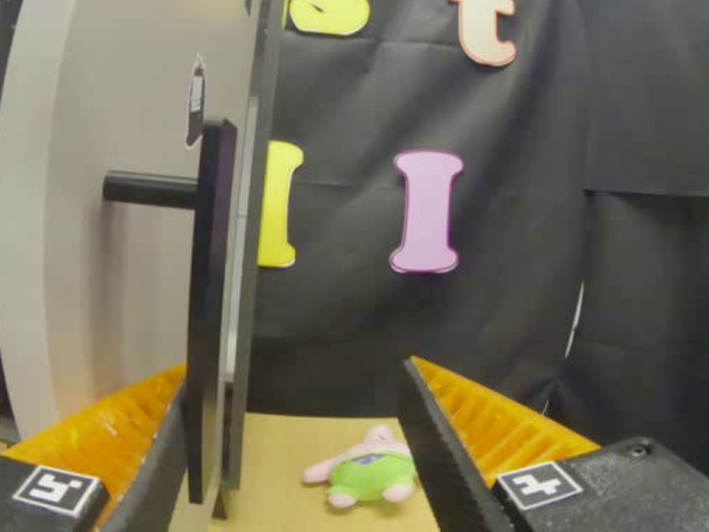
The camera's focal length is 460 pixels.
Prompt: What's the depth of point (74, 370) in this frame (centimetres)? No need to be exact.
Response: 11 cm

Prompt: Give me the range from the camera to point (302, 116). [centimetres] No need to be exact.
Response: 74 cm

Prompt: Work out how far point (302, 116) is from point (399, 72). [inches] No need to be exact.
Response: 8 in

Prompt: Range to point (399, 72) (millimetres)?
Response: 747 mm

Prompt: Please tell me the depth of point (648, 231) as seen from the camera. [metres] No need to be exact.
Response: 0.68 m

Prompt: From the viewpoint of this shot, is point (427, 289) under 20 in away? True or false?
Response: False

